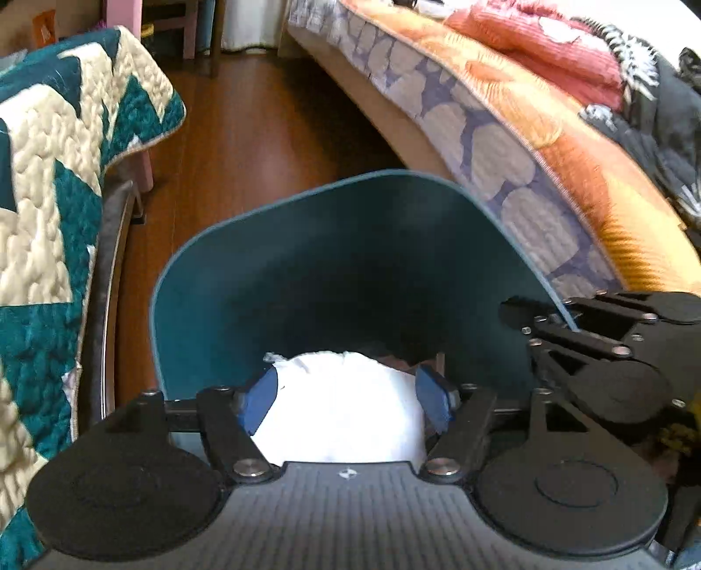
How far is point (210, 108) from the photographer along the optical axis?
33.46 inches

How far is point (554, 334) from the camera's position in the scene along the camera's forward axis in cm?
14.6

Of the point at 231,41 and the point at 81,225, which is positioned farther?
the point at 231,41

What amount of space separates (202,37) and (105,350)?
1.572m

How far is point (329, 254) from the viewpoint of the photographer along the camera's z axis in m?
0.241

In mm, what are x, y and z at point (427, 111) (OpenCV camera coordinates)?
(122, -275, 435)

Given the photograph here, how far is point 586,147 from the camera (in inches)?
9.91

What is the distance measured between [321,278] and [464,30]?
773 mm

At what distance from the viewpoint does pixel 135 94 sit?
13.58 inches

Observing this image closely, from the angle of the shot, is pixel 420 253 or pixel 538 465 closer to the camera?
pixel 538 465

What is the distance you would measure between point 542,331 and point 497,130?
0.913ft

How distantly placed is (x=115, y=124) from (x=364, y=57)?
51.2 centimetres

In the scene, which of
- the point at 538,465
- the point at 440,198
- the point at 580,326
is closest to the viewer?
the point at 538,465

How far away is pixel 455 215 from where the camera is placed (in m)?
0.219

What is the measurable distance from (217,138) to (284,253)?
72.3cm

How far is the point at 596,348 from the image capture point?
0.120m

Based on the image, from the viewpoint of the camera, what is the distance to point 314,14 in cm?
80.4

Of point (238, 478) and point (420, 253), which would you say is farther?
point (420, 253)

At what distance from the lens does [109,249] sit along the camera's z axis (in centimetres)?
36.5

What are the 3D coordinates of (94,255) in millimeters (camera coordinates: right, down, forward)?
(-261, -38, 263)

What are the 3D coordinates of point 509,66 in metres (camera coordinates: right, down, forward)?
(0.267, -0.371, 0.395)

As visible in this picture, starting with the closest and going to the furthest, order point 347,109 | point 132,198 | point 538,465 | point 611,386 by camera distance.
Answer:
point 538,465, point 611,386, point 132,198, point 347,109

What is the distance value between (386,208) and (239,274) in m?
0.112
